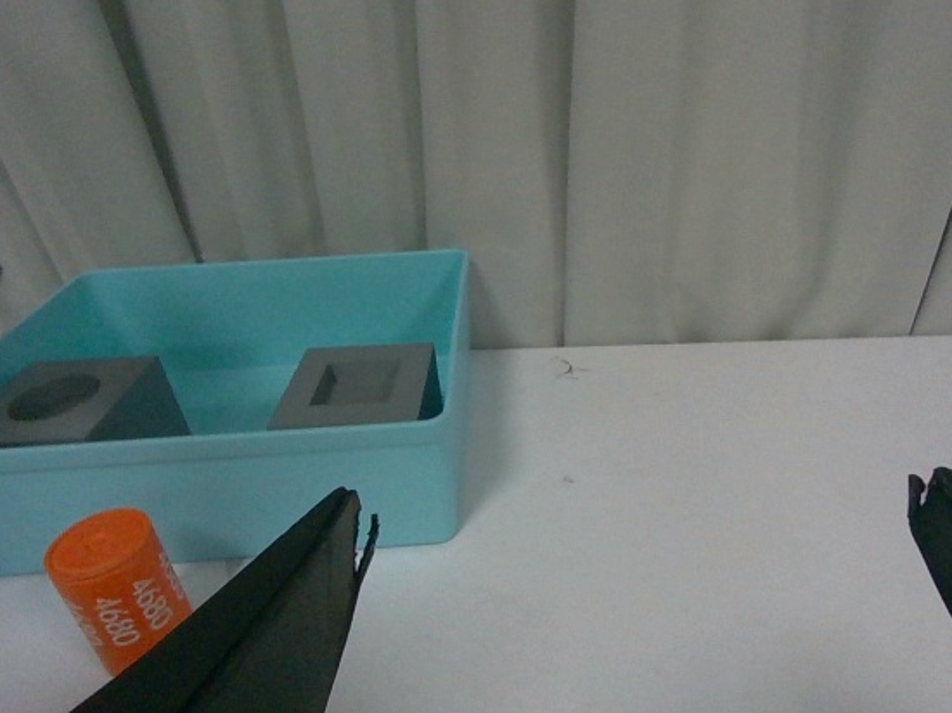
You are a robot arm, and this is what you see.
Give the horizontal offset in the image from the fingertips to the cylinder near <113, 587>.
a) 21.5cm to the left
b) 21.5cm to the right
a
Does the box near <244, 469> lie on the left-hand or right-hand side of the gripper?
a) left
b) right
a
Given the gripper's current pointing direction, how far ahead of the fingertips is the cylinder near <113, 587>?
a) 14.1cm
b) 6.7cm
a
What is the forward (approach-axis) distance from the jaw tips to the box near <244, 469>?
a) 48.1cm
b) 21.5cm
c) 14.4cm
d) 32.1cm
b
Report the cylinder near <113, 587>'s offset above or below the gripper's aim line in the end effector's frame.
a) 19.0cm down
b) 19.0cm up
a
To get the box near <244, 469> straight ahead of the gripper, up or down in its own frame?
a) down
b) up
a
